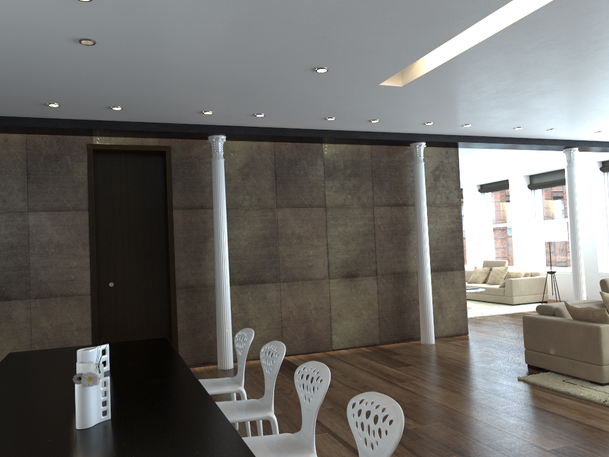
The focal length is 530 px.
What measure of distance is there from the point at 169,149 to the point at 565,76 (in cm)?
455

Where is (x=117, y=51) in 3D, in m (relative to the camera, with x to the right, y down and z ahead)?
(-1.42, -1.34, 4.00)

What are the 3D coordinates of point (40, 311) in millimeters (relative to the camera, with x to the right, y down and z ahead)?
(-3044, 955, 6072)

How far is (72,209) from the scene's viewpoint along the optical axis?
6.24 m

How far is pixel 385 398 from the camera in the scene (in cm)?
211

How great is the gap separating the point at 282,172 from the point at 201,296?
6.45 ft

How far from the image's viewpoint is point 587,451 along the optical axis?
3.54 meters

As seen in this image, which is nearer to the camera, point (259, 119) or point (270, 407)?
point (270, 407)

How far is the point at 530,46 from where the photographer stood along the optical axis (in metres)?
4.28

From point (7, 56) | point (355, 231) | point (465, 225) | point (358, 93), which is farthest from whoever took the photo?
point (465, 225)

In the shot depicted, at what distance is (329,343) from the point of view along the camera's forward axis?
24.0 ft

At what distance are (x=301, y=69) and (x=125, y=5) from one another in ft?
5.60

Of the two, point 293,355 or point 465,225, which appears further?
point 465,225

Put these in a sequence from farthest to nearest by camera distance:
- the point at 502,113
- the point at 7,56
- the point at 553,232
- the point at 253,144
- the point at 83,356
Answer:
the point at 553,232 > the point at 253,144 > the point at 502,113 > the point at 7,56 > the point at 83,356

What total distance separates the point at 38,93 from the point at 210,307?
319 centimetres

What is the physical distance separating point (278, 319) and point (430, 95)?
3.45 metres

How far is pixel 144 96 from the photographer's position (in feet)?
16.9

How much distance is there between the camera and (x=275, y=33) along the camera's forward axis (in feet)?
12.5

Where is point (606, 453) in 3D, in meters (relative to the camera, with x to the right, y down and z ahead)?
(2.01, 1.49, 3.50)

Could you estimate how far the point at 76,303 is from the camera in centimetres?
621

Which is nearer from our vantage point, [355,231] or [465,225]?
[355,231]

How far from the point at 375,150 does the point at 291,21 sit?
427 centimetres

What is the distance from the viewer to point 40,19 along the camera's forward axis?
3.41 meters
